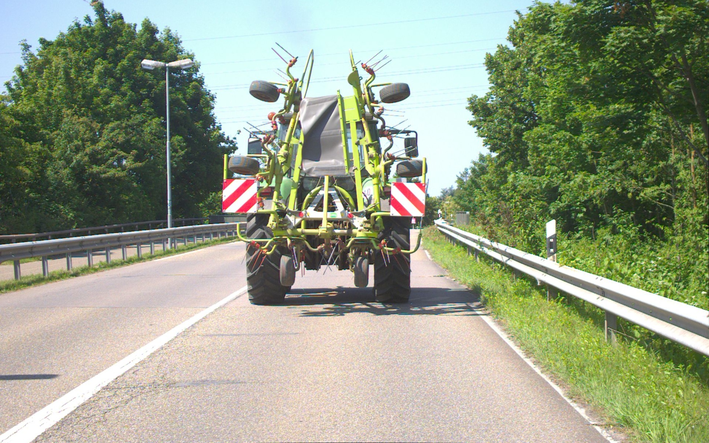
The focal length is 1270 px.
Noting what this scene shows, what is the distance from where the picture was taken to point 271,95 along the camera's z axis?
640 inches

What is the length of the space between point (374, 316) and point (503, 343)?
3.26 metres

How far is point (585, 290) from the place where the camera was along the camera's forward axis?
44.9 feet

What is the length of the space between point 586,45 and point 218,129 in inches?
1899

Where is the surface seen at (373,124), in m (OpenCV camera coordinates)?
(0.27, -1.16, 15.99)

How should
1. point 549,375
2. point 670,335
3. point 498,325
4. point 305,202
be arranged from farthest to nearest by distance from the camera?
point 305,202 > point 498,325 > point 549,375 > point 670,335

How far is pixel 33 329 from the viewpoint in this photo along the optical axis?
14667 millimetres

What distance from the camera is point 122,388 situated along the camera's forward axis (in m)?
10.1

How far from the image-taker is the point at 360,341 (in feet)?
43.6

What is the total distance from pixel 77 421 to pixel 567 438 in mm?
3283

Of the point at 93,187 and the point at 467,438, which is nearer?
the point at 467,438

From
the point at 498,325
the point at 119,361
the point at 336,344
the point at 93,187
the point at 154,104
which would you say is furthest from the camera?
the point at 154,104

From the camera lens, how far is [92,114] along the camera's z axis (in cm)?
5718

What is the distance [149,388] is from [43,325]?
552cm

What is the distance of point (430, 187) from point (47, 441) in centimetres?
816

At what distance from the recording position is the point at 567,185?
38178 millimetres

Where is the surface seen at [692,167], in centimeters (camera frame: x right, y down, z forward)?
(787, -115, 2922)

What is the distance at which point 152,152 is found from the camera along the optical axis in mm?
61285

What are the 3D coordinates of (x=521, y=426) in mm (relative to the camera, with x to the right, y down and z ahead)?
(1140, 1402, 8527)

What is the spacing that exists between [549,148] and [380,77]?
2337cm

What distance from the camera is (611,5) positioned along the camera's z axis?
20.5 m

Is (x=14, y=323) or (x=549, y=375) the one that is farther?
(x=14, y=323)

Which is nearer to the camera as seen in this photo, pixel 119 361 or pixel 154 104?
pixel 119 361
